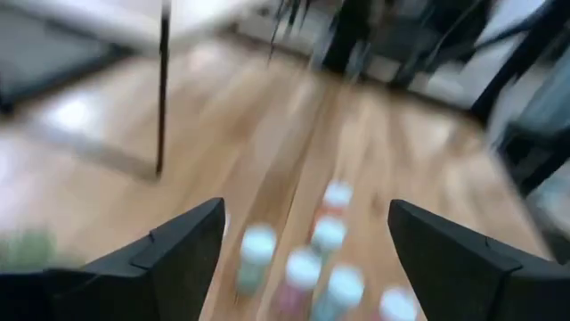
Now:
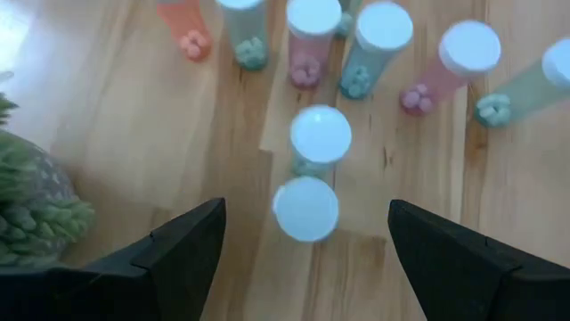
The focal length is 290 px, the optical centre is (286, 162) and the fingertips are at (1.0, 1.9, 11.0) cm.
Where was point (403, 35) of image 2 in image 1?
[356, 297]
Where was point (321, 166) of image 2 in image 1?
out of view
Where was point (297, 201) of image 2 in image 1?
out of view
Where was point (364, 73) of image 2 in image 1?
[326, 315]
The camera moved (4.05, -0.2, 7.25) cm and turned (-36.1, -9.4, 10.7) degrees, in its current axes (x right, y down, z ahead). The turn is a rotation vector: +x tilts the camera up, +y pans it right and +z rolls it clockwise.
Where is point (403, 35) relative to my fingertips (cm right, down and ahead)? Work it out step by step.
In image 1: (356, 297)
Lens distortion: too large to triangulate
Depth by eye ~ 13.5 cm
Right of the camera = (x - centre x) * depth / focal length = (403 - 286) * 13.5 / 290 = 5.4 cm
Down from the camera = (y - centre y) * depth / focal length = (35 - 162) * 13.5 / 290 = -5.9 cm
Offset = (right, down, depth) - fingertips = (5.4, -5.9, 13.5) - (1.0, 1.9, 11.0) = (4.4, -7.8, 2.5) cm
Between the fingers? no
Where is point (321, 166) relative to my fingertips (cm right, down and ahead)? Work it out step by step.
In image 1: out of view, so can't triangulate
Depth by eye ~ 12.9 cm
Right of the camera = (x - centre x) * depth / focal length = (321 - 286) * 12.9 / 290 = 1.6 cm
Down from the camera = (y - centre y) * depth / focal length = (166 - 162) * 12.9 / 290 = 0.2 cm
Offset = (right, down, depth) - fingertips = (1.6, 0.2, 12.9) - (1.0, 1.9, 11.0) = (0.6, -1.7, 1.9) cm
Between the fingers? no
